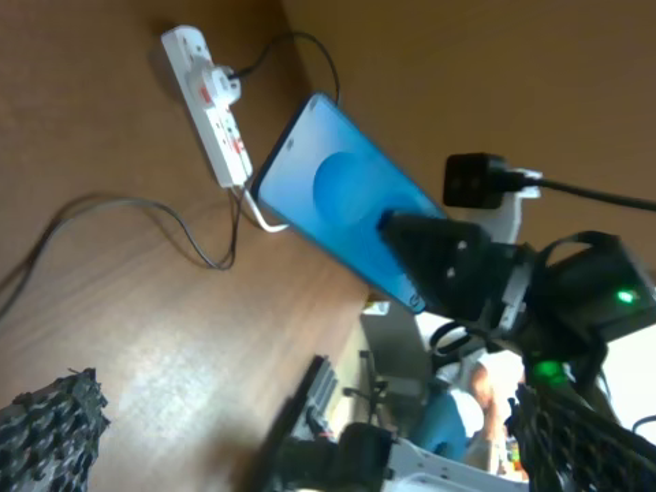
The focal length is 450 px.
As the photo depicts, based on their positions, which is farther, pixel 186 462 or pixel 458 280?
pixel 186 462

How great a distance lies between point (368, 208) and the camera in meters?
0.283

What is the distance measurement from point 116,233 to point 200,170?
16.4 cm

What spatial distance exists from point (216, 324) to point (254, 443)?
172 mm

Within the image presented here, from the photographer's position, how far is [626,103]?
2.472ft

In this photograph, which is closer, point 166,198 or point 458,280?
point 458,280

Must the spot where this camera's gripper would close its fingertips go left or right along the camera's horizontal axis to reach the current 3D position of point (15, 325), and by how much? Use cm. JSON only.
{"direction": "left", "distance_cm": 24.5}

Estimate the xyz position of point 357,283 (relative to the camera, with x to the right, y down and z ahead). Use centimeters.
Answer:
(6.5, 8.4, 99.6)

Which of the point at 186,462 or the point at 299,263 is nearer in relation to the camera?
the point at 186,462

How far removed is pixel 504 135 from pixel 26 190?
0.776 metres

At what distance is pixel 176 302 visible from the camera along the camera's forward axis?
1.645ft

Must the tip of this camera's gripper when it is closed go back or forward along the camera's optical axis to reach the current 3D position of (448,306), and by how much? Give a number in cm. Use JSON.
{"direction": "forward", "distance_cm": 20.3}

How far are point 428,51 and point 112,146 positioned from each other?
61.2cm

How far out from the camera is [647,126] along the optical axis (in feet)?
2.483

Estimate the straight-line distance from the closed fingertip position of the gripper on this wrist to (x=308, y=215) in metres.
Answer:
0.171

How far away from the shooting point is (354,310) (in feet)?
3.164

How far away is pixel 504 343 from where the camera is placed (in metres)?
0.353

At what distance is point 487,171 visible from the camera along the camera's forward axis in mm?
335

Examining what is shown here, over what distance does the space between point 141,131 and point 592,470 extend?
1.711ft

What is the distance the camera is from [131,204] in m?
0.466

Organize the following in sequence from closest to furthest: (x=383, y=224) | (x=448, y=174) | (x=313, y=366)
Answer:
1. (x=383, y=224)
2. (x=448, y=174)
3. (x=313, y=366)

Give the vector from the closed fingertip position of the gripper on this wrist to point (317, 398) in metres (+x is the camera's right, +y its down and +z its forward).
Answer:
(-0.013, 0.210, 0.613)

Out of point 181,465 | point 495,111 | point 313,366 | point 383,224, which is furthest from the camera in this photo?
point 495,111

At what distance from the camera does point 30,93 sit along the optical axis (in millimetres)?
383

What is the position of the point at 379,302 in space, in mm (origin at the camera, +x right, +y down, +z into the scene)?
(124, 139, 1092)

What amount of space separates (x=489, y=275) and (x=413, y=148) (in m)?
0.657

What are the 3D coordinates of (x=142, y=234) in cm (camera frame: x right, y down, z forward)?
(-20.0, -1.2, 47.3)
